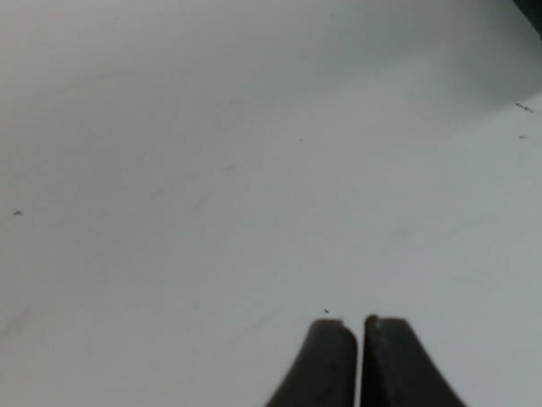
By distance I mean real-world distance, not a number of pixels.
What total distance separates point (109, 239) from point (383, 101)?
0.130m

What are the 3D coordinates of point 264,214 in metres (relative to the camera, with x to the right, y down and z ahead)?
(-0.003, 0.004, 0.340)

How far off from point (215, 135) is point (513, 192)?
0.424 ft

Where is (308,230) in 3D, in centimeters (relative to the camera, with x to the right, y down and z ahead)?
(1.6, 1.1, 33.3)

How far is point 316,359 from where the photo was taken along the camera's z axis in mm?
101

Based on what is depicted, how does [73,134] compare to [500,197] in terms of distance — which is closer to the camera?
[500,197]

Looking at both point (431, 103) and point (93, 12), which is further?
point (93, 12)

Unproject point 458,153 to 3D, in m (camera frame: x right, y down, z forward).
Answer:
(0.077, -0.020, 0.329)

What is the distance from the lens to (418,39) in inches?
13.76

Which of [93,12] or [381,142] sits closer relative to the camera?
[381,142]

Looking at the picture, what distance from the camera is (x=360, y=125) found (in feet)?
1.125

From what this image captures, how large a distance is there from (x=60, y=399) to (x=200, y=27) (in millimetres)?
171

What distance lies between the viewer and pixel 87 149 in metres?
0.367

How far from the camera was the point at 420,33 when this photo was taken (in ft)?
1.148

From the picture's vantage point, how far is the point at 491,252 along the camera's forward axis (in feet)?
1.030

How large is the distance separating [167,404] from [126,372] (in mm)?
22

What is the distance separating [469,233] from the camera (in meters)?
0.319

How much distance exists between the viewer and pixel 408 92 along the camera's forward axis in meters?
0.343

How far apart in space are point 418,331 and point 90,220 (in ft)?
0.481

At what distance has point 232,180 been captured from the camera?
13.68 inches

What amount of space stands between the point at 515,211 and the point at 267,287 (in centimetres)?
10.4
